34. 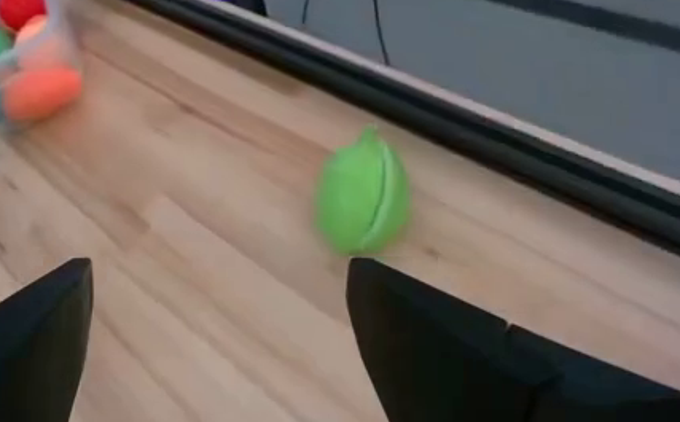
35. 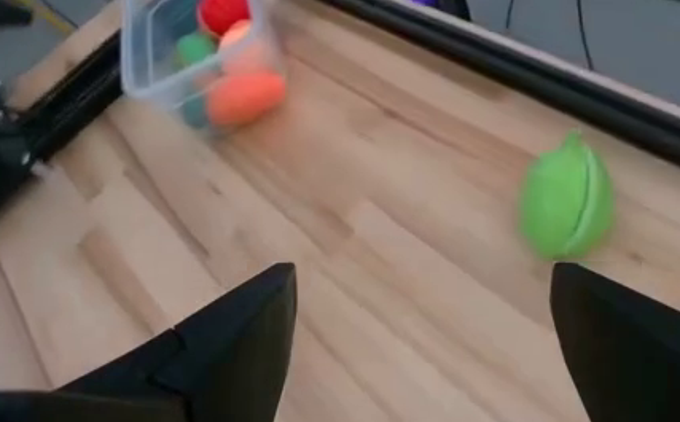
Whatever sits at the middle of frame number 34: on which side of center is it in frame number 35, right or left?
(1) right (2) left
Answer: 1
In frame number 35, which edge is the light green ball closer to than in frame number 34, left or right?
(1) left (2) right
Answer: 2
